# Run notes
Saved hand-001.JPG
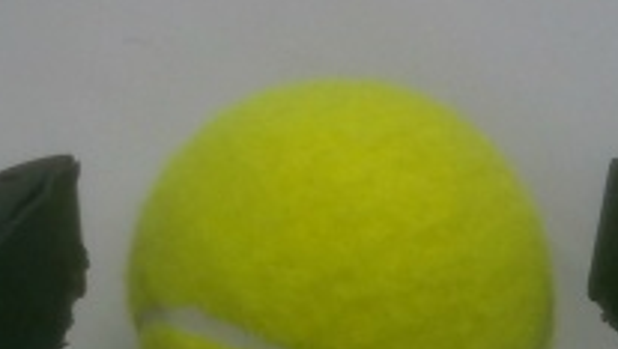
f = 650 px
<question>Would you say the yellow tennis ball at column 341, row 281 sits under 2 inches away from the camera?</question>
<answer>no</answer>
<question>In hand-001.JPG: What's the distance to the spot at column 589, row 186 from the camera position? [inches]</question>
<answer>approx. 6.6 inches</answer>
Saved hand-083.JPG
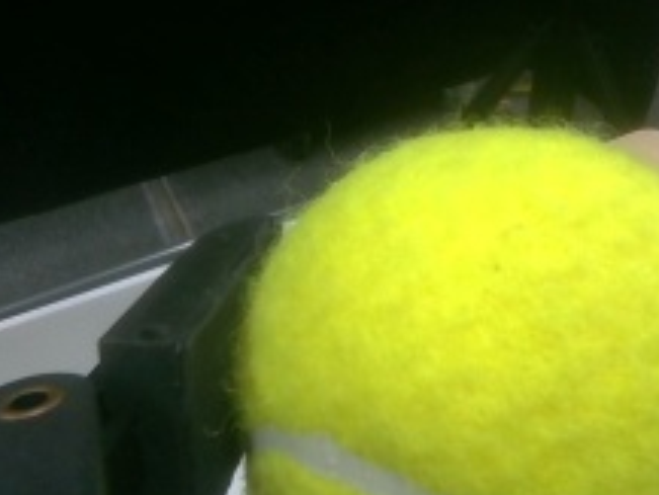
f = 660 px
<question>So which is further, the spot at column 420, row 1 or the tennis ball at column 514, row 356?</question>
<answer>the spot at column 420, row 1</answer>
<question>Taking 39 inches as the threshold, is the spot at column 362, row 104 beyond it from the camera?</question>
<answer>yes</answer>
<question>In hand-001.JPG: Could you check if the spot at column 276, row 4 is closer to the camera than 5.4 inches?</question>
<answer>no</answer>
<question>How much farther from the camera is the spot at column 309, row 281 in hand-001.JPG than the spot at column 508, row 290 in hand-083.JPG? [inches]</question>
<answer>0.8 inches</answer>
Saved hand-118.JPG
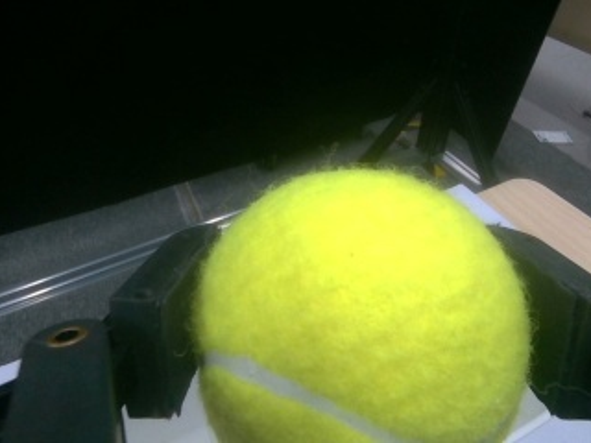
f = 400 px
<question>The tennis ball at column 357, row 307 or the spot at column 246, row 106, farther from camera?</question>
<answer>the spot at column 246, row 106</answer>
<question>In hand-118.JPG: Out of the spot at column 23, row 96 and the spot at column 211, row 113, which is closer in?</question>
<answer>the spot at column 23, row 96</answer>
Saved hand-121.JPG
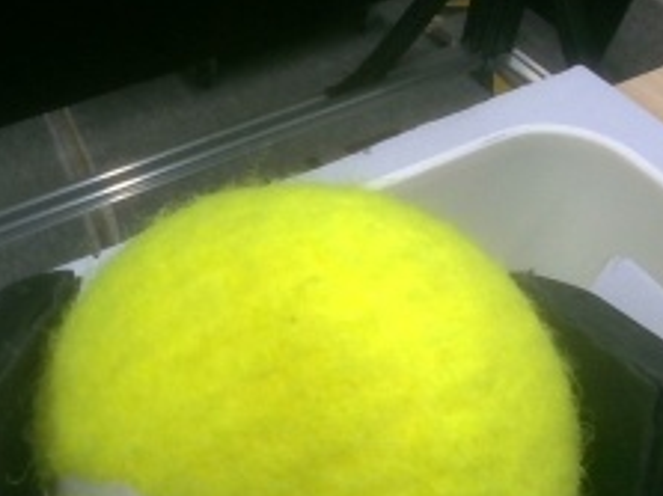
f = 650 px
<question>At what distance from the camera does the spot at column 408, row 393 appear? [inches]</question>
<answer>approx. 2.5 inches</answer>
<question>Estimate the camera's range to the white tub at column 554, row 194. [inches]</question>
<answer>approx. 6.7 inches</answer>
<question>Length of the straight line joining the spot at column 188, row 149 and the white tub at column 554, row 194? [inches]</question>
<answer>approx. 43.2 inches</answer>
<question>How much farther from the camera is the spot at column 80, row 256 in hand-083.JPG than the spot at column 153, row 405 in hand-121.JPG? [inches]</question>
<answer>50.3 inches</answer>
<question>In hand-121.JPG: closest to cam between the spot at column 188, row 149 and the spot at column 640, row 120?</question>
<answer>the spot at column 640, row 120</answer>
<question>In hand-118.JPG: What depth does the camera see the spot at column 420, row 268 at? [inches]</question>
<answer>approx. 2.4 inches</answer>
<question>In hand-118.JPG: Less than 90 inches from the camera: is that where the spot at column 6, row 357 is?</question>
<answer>yes</answer>
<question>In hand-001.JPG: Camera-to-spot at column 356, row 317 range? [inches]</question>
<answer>approx. 3.1 inches</answer>
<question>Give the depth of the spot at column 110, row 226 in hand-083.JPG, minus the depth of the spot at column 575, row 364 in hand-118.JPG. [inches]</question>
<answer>52.1 inches</answer>
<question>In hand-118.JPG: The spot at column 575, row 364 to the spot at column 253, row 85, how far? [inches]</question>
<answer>approx. 44.2 inches</answer>
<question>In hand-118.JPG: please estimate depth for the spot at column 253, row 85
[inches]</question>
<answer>approx. 43.6 inches</answer>
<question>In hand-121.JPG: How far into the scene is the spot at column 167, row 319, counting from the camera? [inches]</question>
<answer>approx. 2.5 inches</answer>
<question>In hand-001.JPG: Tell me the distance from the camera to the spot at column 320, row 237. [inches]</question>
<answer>approx. 3.2 inches</answer>
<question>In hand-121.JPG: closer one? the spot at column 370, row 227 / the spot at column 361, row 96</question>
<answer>the spot at column 370, row 227</answer>
